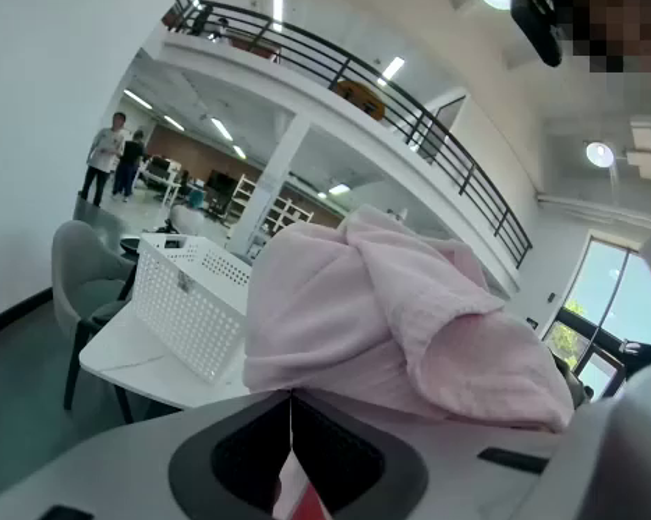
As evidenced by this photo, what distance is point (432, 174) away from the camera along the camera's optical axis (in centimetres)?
292.9

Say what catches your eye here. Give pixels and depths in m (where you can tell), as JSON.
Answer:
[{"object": "basket", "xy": [190, 300], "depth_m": 0.348}, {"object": "garment", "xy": [404, 331]}]

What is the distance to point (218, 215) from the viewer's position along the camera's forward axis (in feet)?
18.395

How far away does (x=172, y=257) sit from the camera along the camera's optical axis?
19.23 inches

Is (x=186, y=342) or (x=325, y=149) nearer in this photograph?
(x=186, y=342)

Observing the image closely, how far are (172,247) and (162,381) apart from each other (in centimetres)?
34.8

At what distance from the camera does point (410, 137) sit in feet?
9.629

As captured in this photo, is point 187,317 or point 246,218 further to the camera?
point 246,218

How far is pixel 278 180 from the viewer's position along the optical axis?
261.5 centimetres

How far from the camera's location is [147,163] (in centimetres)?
426.3

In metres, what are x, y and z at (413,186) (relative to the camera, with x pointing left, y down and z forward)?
(-1.280, -1.073, 2.972)

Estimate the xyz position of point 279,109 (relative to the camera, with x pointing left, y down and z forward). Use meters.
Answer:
(0.563, -2.096, 2.573)

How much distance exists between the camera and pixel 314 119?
2536 millimetres

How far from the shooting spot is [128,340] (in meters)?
0.322

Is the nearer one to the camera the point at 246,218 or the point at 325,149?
the point at 246,218

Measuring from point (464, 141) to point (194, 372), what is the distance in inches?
185.92

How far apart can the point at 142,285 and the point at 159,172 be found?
611.7cm

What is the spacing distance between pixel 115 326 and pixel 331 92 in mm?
3165
